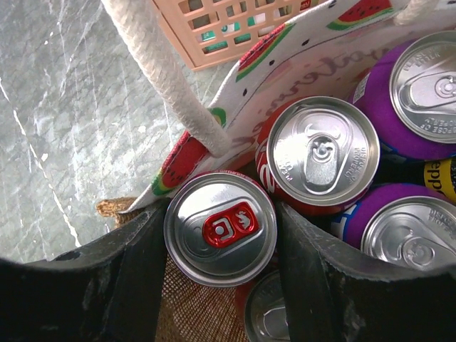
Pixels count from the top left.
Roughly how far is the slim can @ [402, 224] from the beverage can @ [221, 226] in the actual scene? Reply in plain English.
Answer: They're about 0.086 m apart.
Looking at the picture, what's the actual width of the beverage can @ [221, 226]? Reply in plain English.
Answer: Roughly 0.041 m.
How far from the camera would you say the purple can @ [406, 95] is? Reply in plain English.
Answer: Around 0.133 m.
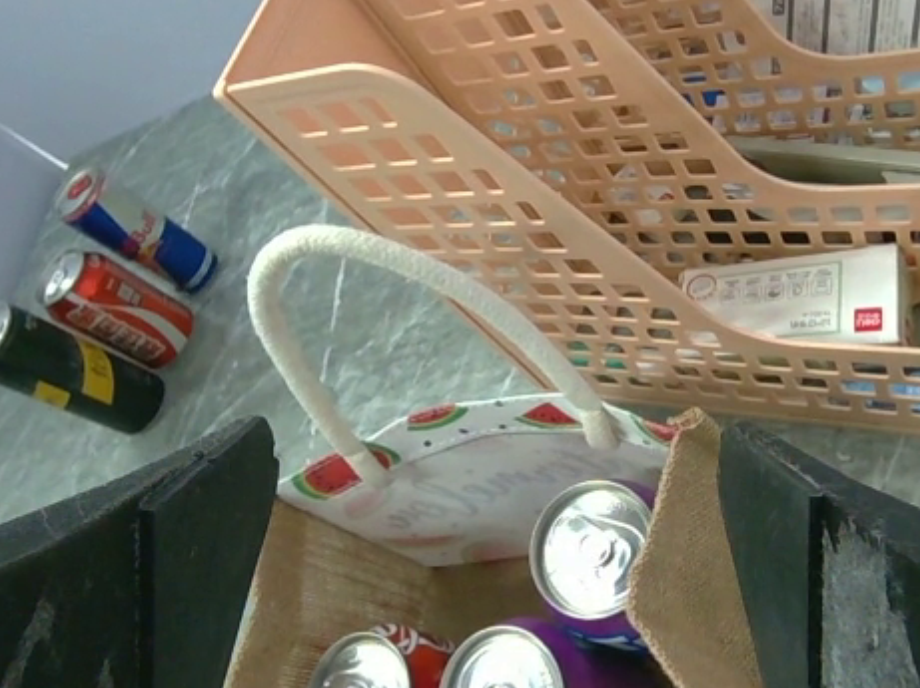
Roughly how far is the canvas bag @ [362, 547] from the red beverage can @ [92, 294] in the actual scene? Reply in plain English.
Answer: They're about 0.362 m apart.
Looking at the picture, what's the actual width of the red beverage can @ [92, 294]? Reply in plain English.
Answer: Roughly 0.057 m.
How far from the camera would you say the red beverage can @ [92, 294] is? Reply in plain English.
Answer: Around 0.610 m.
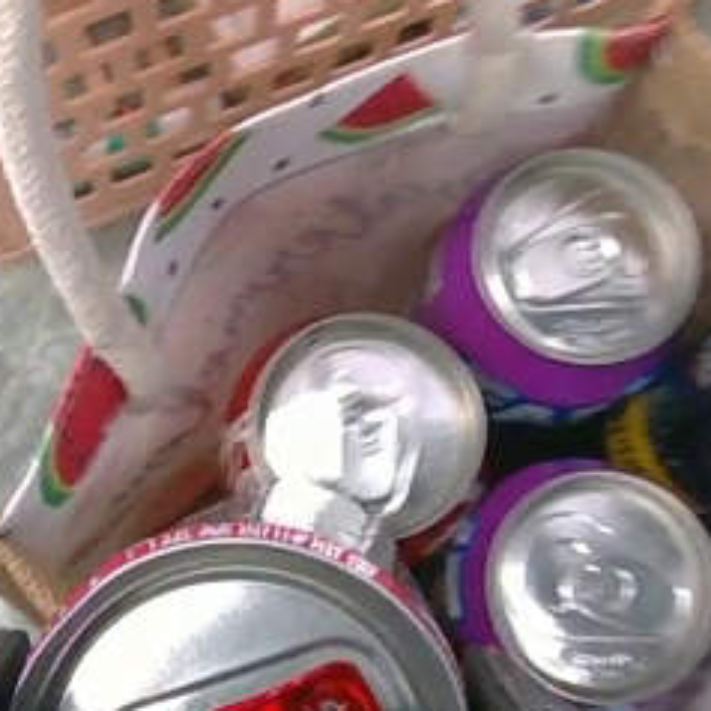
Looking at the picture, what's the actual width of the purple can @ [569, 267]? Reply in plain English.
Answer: Roughly 0.064 m.
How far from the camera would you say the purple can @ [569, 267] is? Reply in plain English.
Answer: Around 0.278 m.
